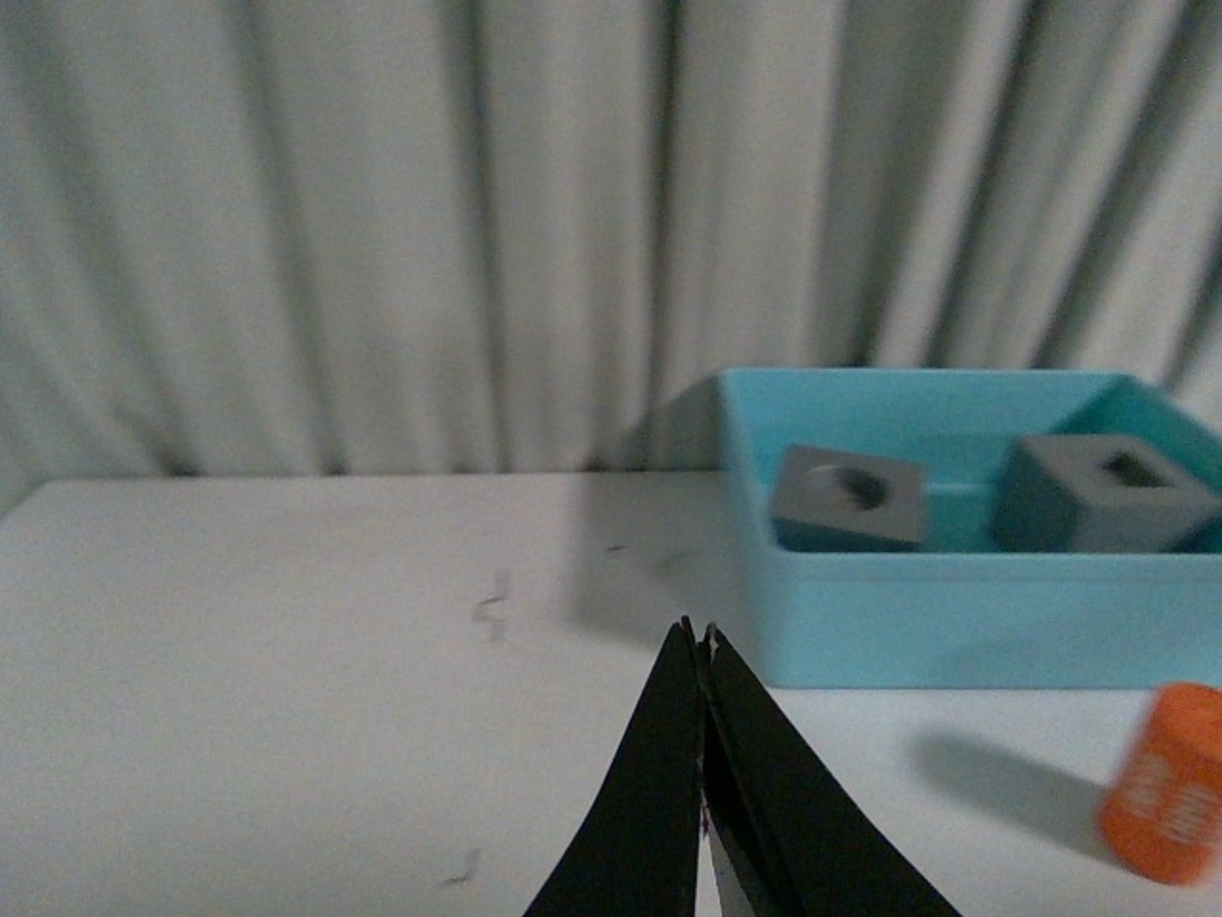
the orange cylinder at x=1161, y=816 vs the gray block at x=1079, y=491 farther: the gray block
